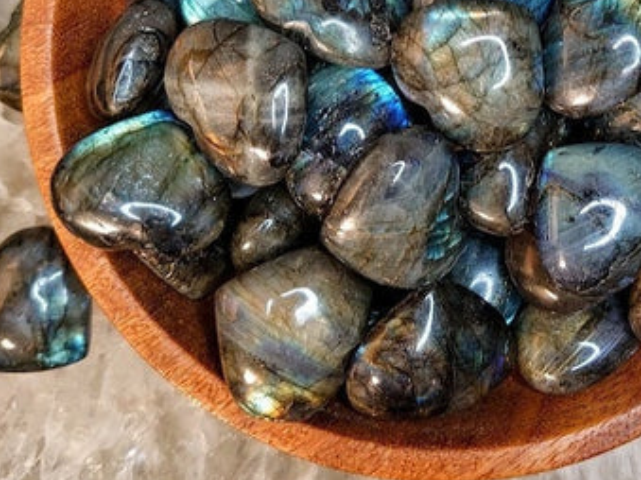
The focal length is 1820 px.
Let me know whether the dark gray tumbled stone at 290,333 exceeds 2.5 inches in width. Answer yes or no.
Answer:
No.
